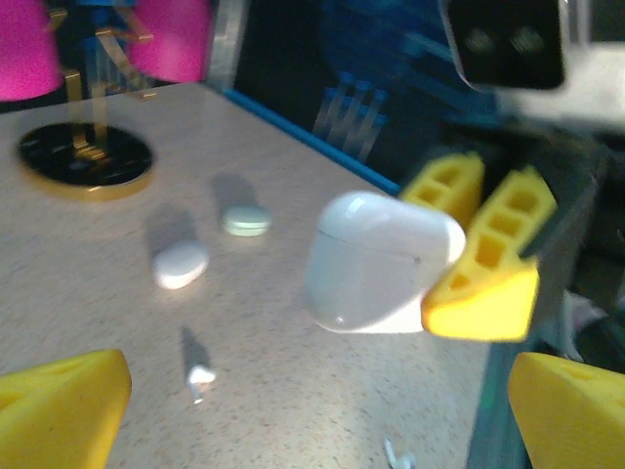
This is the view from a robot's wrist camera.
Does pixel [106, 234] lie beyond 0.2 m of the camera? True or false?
True
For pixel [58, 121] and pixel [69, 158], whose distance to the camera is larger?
Pixel [58, 121]
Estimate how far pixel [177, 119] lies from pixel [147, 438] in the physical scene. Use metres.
About 0.517 m
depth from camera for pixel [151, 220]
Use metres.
About 0.455 m
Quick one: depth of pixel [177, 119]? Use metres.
About 0.650 m
